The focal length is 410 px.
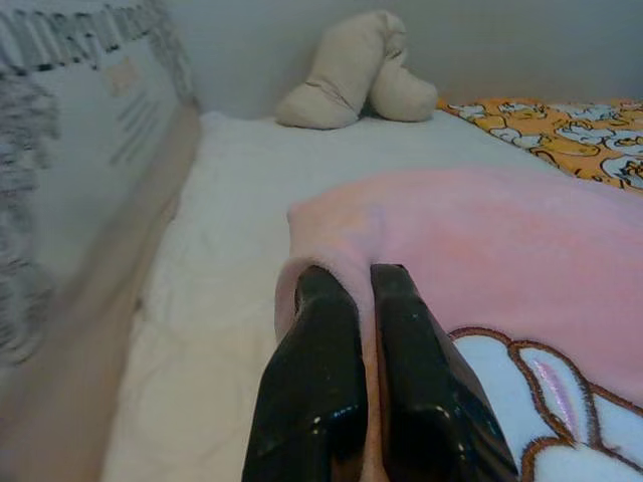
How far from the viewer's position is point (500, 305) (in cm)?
11.9

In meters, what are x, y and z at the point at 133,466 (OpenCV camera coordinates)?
(-0.144, 0.168, 0.311)

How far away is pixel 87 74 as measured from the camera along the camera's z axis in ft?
1.770

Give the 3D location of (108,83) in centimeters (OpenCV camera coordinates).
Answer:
(-31.6, -23.4, 59.8)

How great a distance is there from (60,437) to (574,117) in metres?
1.448

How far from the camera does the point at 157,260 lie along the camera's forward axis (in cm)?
57.3

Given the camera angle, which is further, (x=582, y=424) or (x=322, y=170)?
(x=322, y=170)

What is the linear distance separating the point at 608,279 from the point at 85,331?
42.7 centimetres

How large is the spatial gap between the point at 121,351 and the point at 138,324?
0.144 feet

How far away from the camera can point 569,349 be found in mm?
111

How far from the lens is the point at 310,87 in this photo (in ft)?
3.840

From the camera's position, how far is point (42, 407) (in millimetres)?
313

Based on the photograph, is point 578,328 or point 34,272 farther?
point 34,272

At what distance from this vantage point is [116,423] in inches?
13.47

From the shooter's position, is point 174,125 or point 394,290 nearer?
point 394,290

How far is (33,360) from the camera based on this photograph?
322 mm

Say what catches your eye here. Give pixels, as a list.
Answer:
- beige plush toy [358,71]

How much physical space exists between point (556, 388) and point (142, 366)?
390 mm
